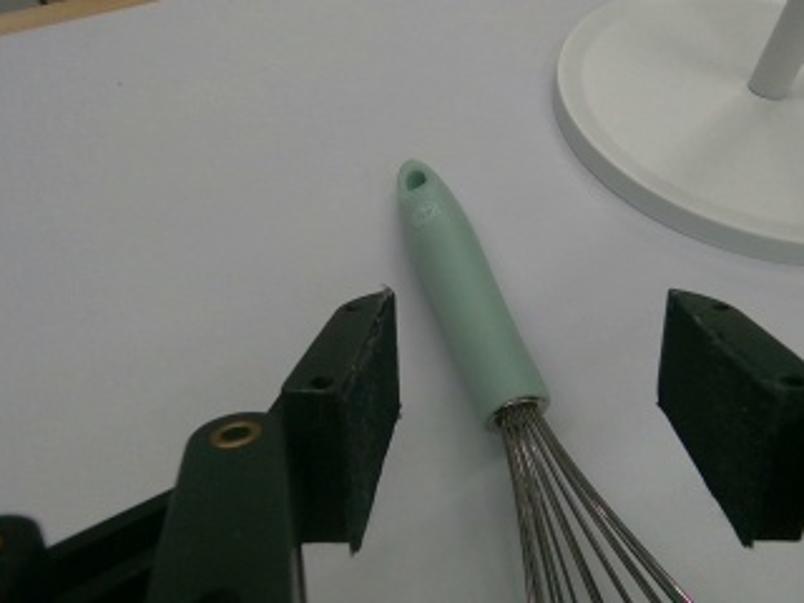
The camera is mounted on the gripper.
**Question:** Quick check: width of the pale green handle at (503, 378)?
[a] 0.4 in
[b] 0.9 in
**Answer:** b

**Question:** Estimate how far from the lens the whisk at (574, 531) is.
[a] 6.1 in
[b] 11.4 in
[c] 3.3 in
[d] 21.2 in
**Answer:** a

